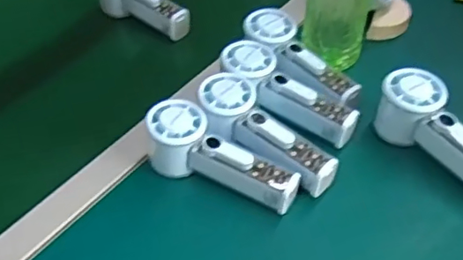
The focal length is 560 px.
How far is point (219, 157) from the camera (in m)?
0.511
